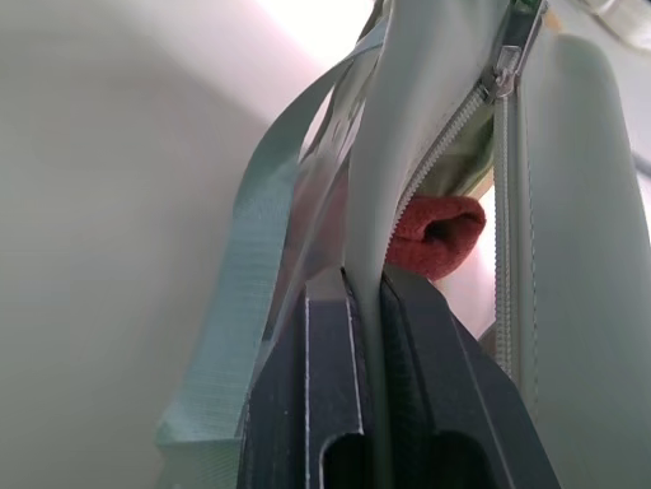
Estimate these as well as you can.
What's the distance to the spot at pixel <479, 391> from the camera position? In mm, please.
roughly 61 mm
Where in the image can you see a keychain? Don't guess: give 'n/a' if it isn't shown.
n/a
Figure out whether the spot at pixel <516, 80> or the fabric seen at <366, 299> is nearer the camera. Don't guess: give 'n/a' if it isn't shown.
the fabric seen at <366, 299>
